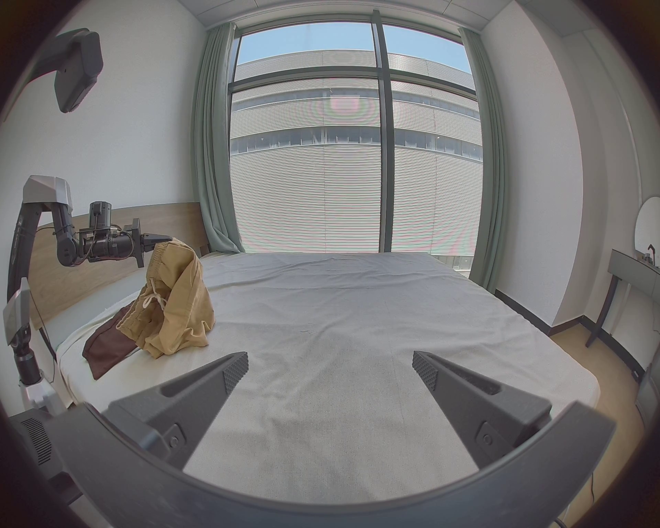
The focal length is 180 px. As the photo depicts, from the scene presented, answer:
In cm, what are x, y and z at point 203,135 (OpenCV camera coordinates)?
(-106.8, -109.0, 110.0)

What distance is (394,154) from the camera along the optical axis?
4.039 feet

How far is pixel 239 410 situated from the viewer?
10.78 inches

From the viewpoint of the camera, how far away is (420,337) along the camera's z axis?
1.544ft

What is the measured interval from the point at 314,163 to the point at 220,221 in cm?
93.0

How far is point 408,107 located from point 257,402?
199.1cm

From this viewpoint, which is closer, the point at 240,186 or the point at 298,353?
the point at 298,353

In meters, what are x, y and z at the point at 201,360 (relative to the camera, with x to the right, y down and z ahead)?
(-0.351, 0.264, 0.386)

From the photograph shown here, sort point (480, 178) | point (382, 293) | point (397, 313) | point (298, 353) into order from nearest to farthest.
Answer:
1. point (298, 353)
2. point (397, 313)
3. point (382, 293)
4. point (480, 178)

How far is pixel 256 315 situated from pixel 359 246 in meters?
1.164

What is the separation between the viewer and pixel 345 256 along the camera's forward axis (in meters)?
1.332

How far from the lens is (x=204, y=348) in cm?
43.0

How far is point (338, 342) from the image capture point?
0.475m

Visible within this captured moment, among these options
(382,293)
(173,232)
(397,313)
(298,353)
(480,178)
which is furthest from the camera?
(480,178)

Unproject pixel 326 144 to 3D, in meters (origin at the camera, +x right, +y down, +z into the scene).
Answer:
(-0.031, -0.995, 1.315)

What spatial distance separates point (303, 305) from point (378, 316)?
283mm

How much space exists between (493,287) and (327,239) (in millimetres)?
1616

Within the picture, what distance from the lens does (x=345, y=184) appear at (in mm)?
1418

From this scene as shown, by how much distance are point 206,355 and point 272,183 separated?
136.5 centimetres

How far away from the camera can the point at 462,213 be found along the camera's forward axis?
4.396 ft

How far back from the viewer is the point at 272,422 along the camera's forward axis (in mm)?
257

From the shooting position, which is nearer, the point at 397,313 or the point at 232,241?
the point at 397,313

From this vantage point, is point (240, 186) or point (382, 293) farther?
point (240, 186)
